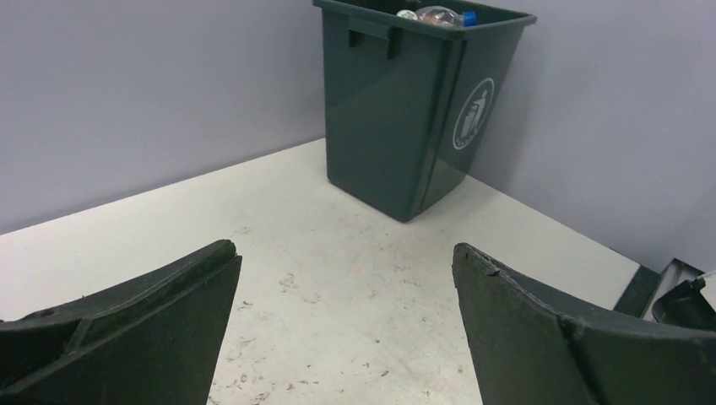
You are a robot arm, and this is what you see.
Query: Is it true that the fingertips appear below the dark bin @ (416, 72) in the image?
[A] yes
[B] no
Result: A
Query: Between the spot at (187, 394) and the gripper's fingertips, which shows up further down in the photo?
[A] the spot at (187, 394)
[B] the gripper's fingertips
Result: A
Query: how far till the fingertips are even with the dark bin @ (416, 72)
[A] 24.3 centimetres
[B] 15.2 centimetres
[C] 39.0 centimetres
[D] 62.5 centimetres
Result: C
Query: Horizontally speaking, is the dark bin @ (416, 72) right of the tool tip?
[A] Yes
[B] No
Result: A
